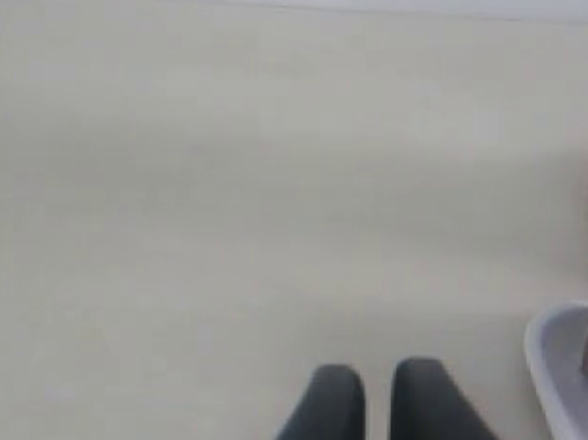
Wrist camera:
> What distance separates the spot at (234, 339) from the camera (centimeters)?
approximately 39.0 cm
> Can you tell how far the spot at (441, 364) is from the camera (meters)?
approximately 0.376 m
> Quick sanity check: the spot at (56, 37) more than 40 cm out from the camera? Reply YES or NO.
YES
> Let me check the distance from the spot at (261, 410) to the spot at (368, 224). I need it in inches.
approximately 5.2 in
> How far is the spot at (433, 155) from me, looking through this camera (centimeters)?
approximately 51.5 cm
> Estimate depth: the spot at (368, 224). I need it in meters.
approximately 0.459 m
